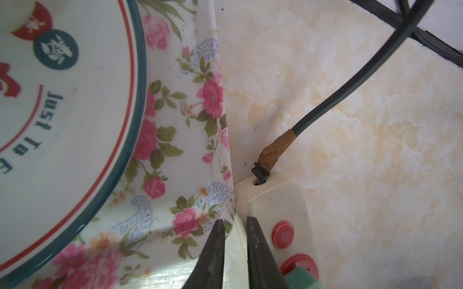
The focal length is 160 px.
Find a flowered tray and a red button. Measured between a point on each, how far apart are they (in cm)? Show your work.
Flowered tray: at (180, 154), depth ≈ 10.9 cm
Red button: at (282, 235), depth ≈ 10.4 cm
Gap in the image plane ≈ 8.3 cm
Depth gap = 10.9 - 10.4 = 0.5 cm
Distance = sqrt(gap in the image plane^2 + depth gap^2) = sqrt(8.3^2 + 0.5^2) = 8.3 cm
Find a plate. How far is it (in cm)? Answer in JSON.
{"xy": [62, 125], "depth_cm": 8.3}
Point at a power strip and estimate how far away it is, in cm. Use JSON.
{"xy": [275, 200], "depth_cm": 10.4}
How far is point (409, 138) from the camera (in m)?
0.191
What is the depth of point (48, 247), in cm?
7.2
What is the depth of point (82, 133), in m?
0.084
